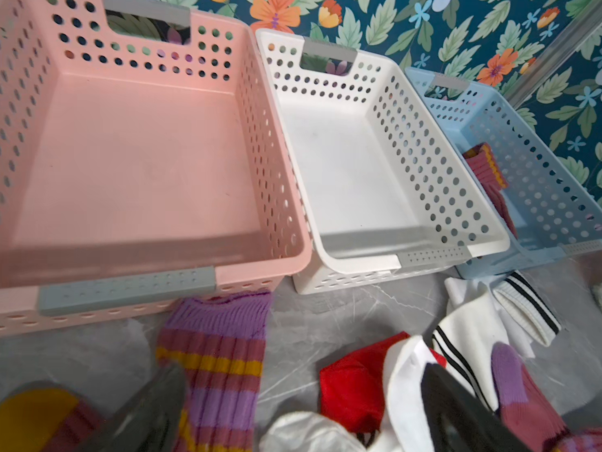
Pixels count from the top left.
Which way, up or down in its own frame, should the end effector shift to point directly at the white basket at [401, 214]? down
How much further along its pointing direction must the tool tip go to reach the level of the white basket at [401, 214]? 0.259m
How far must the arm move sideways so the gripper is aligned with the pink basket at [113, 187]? 0.178m left
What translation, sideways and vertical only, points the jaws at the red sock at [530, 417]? 0.207m right, then 0.179m down
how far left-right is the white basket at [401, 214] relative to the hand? 0.121m right
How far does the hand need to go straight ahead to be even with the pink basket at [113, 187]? 0.174m
